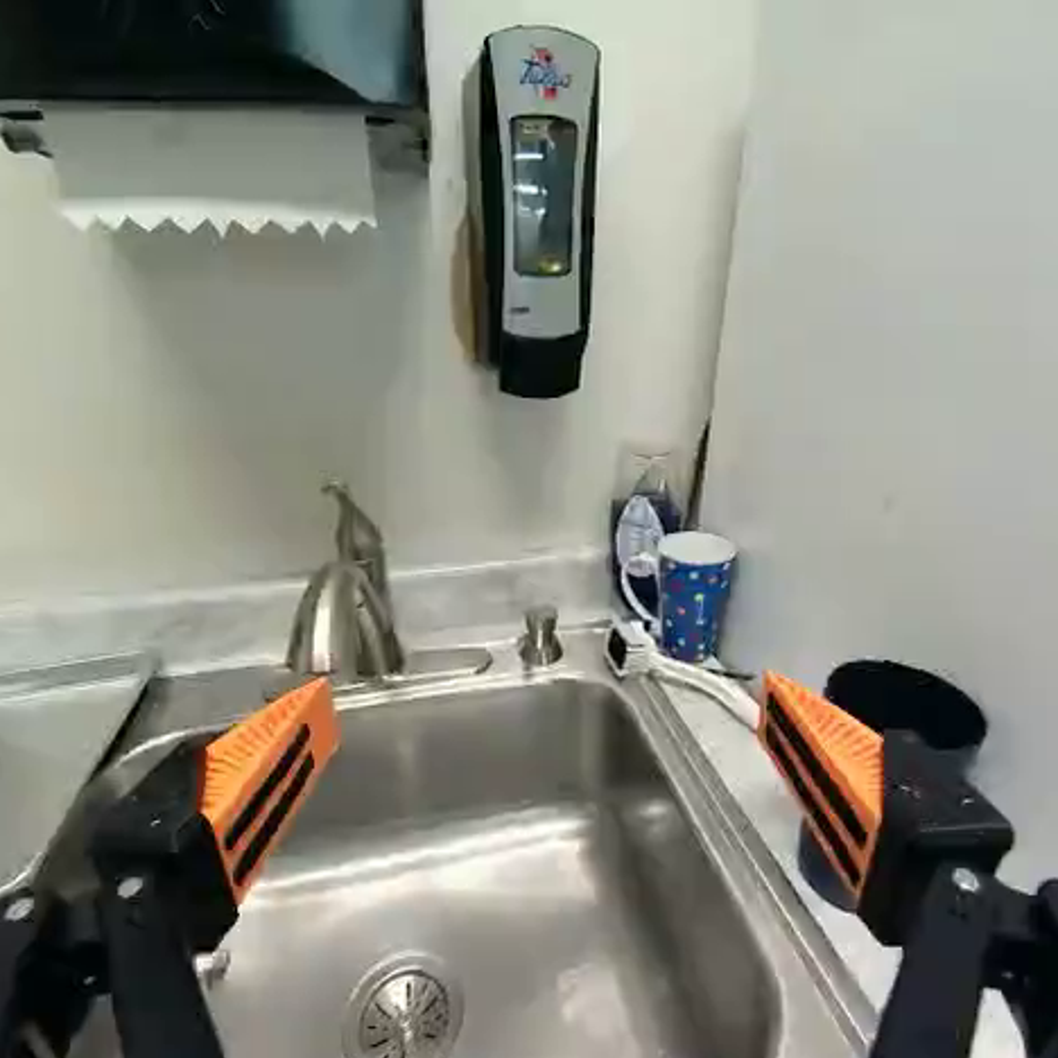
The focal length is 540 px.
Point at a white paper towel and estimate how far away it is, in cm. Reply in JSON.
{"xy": [148, 168], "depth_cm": 33.9}
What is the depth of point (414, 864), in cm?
63.1
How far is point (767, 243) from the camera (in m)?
0.51
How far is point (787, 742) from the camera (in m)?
0.16
